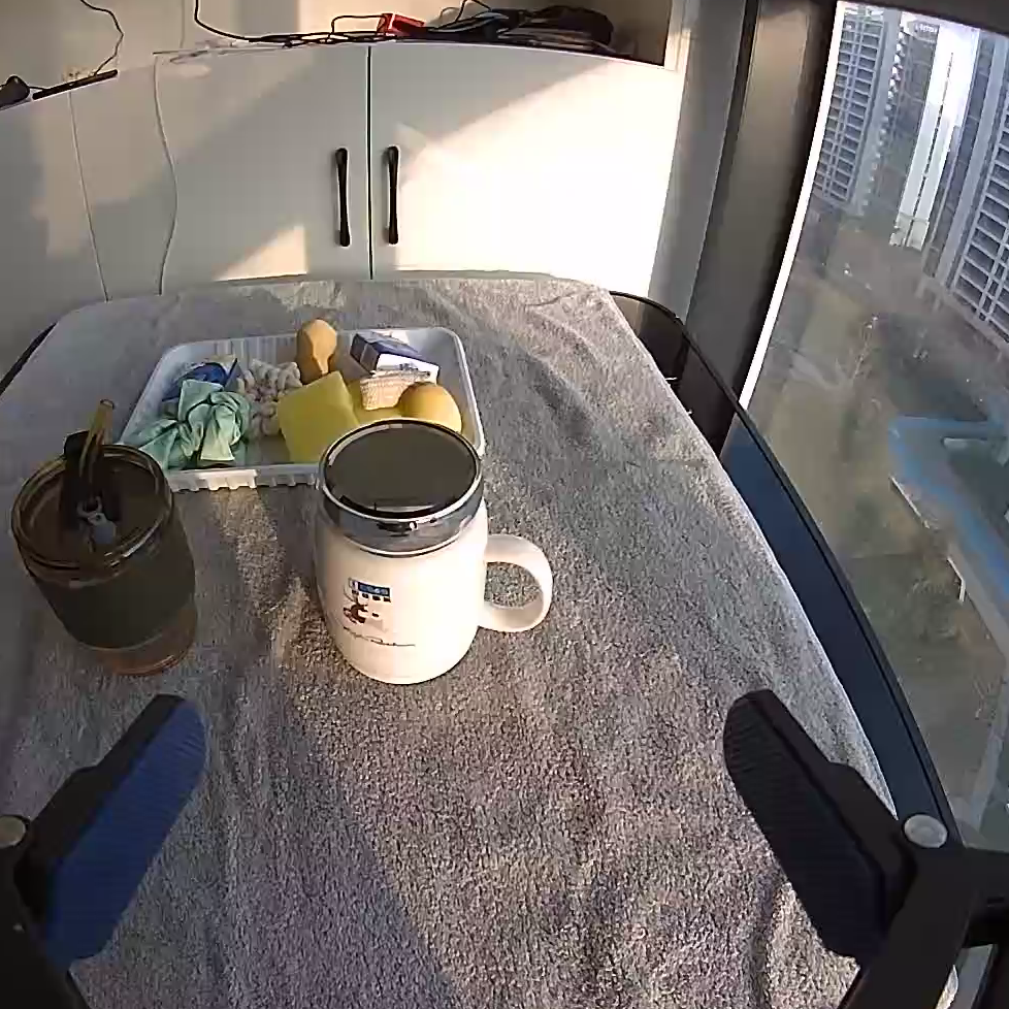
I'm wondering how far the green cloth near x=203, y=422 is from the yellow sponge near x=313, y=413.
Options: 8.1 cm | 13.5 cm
8.1 cm
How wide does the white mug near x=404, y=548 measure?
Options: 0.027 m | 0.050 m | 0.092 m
0.092 m
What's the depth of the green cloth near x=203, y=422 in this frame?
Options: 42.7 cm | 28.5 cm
42.7 cm
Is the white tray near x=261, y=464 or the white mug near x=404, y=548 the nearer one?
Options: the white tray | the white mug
the white mug
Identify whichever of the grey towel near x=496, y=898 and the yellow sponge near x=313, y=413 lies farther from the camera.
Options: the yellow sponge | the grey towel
the yellow sponge
